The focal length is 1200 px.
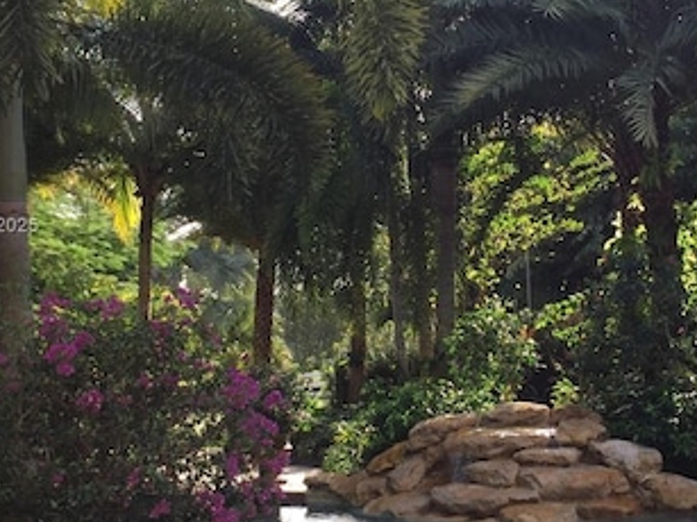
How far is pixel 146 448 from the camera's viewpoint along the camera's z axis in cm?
570

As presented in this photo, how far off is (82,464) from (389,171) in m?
11.9

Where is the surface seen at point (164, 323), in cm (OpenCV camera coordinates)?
(-89, 30, 599)

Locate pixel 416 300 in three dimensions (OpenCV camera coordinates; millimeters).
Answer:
(1032, 596, 18016)

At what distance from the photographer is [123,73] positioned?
1100cm

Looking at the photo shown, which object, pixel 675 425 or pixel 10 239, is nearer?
pixel 10 239

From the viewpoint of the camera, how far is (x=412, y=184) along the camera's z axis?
1744 cm

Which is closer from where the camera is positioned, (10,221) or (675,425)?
(10,221)

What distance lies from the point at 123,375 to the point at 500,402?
10.1 metres

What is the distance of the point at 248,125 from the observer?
35.5ft

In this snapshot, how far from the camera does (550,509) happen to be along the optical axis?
1236 centimetres

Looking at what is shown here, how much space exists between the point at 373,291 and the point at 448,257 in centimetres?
302

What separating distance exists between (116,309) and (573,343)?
9495 millimetres

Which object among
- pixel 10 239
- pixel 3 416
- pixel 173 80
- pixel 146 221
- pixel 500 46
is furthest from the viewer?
pixel 146 221

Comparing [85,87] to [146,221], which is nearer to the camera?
[85,87]

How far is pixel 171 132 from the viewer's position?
19590 millimetres

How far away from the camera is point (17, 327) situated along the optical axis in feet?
20.3

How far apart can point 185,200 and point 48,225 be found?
6800 millimetres

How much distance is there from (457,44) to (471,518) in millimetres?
6271

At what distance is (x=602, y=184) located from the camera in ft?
70.5

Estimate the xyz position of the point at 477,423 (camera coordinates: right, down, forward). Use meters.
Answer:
(1.49, 1.86, 13.67)

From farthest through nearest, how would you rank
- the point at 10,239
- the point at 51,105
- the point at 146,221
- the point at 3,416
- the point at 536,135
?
the point at 146,221, the point at 536,135, the point at 51,105, the point at 10,239, the point at 3,416

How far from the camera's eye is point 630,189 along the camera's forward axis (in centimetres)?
1630
